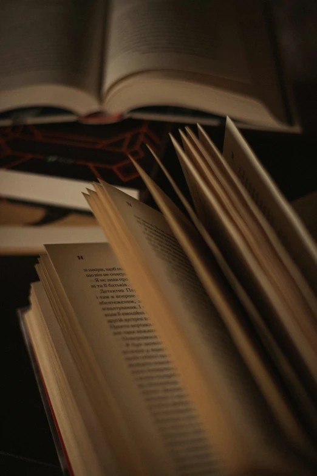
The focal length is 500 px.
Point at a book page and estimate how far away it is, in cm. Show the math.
Location: (189, 331)
Edges: (107, 185), (269, 467)
Size in pixels = √((269 − 107)² + (467 − 185)²) = 325 px
True size ≈ 16.5 cm
Distance = focal length × true size ÷ size in pixels = 500 × 16.5 ÷ 325 = 25.4 cm
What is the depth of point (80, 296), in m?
0.298
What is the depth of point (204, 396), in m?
0.227
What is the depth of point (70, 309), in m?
0.288
